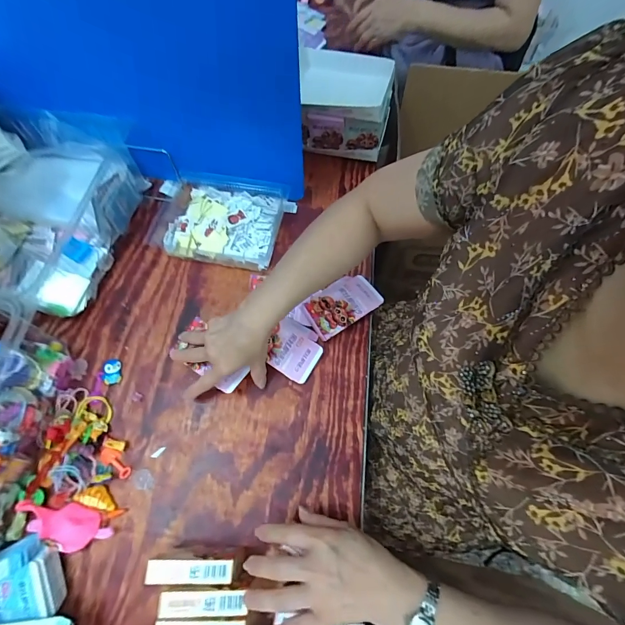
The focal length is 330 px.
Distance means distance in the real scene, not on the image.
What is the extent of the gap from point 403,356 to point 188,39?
0.489 metres

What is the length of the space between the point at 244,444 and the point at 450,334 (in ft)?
1.105

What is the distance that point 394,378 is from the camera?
44.1 centimetres

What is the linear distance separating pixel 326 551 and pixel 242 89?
0.612m

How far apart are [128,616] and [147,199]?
64.2cm

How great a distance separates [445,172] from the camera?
0.915ft

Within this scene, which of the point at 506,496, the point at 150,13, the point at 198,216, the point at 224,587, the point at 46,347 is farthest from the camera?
the point at 198,216

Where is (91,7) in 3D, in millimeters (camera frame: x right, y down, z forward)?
(-272, -375, 410)

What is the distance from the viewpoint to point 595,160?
0.188 meters

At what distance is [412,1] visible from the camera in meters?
0.720

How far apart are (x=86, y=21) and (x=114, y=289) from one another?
0.374m

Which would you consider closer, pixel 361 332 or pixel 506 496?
pixel 506 496

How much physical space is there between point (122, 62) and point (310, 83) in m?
0.328

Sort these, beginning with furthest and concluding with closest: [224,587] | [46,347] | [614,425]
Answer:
[46,347]
[224,587]
[614,425]

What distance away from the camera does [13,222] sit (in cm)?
56.9

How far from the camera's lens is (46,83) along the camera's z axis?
0.555 meters

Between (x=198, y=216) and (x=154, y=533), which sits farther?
(x=198, y=216)

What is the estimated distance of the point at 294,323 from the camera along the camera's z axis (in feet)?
1.729

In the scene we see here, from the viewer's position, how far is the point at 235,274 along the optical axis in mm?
587

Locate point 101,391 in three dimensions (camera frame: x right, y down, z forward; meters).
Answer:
(-0.320, 0.120, 0.512)

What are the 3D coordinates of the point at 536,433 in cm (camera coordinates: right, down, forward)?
(14.4, 7.8, 21.5)

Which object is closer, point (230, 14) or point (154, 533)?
point (230, 14)

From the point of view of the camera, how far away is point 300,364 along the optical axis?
501mm
